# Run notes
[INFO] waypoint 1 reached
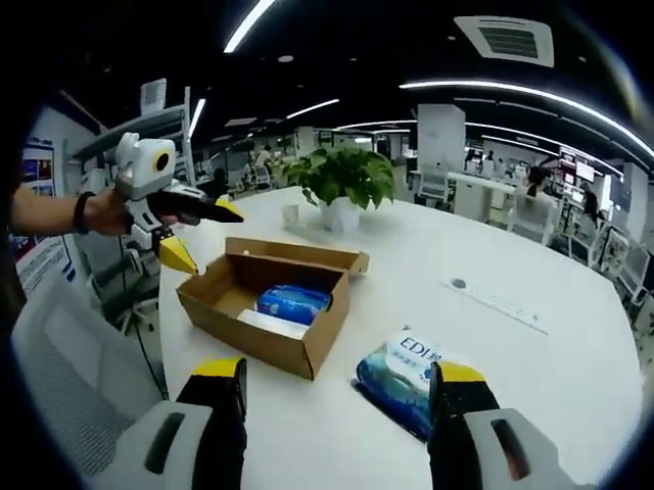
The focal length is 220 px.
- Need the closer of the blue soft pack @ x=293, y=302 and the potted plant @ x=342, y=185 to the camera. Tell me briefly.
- That would be the blue soft pack.
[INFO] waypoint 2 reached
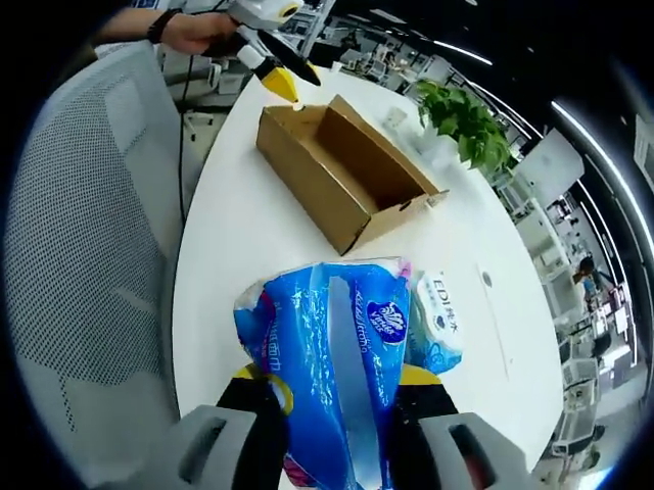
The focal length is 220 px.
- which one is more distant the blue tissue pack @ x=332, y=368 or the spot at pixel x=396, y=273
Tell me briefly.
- Looks like the spot at pixel x=396, y=273.
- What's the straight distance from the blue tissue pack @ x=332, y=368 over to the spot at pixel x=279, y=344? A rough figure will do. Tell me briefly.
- Just about 2 centimeters.
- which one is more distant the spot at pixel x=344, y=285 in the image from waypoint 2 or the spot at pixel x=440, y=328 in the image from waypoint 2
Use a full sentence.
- That's the spot at pixel x=440, y=328 in the image from waypoint 2.
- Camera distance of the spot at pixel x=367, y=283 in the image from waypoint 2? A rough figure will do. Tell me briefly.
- It's 9 centimeters away.
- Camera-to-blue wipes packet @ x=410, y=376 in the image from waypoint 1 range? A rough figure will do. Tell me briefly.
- I'd estimate 20 centimeters.
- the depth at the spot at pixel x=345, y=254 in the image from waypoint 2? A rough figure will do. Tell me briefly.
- 31 centimeters, roughly.
